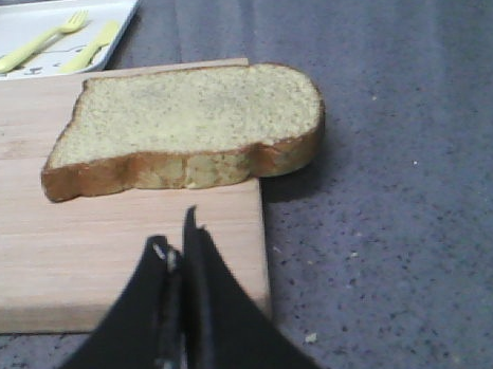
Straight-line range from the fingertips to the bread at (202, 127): 155 mm.
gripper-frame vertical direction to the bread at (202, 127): Down.
